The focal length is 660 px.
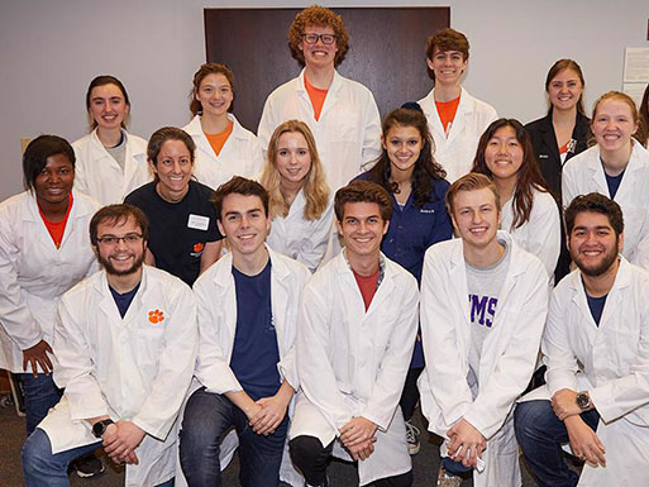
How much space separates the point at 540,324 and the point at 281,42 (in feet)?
9.22

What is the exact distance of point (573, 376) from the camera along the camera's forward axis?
247 centimetres

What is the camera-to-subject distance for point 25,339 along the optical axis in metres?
2.90

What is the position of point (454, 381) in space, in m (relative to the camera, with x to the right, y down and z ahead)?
(0.49, 0.52, 2.45)

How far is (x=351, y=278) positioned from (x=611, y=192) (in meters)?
1.31

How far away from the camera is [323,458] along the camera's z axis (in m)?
2.43

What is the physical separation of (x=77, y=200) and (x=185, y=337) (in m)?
0.89

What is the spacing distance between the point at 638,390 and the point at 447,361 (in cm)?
68

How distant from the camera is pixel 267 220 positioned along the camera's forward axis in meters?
2.68

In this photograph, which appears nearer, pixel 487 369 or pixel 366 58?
pixel 487 369

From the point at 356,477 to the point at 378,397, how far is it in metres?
0.65

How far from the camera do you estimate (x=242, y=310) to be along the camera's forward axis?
8.66 feet

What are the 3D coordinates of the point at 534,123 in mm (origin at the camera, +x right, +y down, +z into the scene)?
(1125, -644, 3467)

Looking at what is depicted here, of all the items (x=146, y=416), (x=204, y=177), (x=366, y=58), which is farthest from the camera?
(x=366, y=58)

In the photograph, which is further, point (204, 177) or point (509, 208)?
point (204, 177)

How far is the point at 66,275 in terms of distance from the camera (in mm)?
2959

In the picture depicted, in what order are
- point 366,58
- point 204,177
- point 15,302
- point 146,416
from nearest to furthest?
point 146,416, point 15,302, point 204,177, point 366,58

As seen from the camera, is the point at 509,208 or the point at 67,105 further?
the point at 67,105

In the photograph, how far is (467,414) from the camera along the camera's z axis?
2378 mm

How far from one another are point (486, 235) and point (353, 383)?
0.77 meters

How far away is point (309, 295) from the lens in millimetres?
2559

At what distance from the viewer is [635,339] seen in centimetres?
234

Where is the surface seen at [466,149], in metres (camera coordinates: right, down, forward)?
(0.76, -0.50, 3.48)
